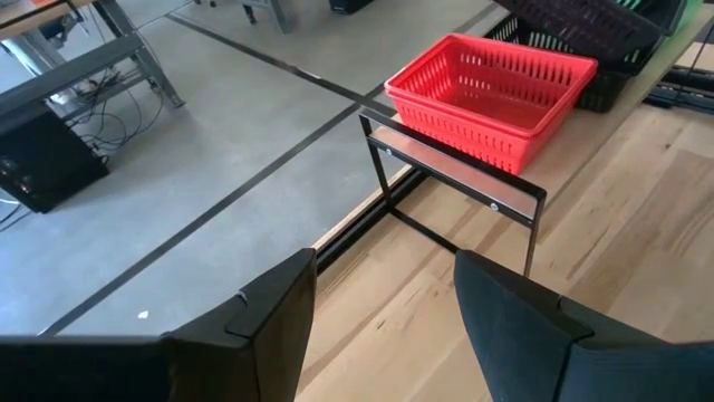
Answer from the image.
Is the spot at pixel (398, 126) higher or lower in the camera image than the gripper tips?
higher

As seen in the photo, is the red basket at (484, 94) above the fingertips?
yes

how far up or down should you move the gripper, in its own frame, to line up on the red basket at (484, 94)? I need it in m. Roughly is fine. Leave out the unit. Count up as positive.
0.03

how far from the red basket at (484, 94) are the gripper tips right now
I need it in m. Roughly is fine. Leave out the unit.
0.38

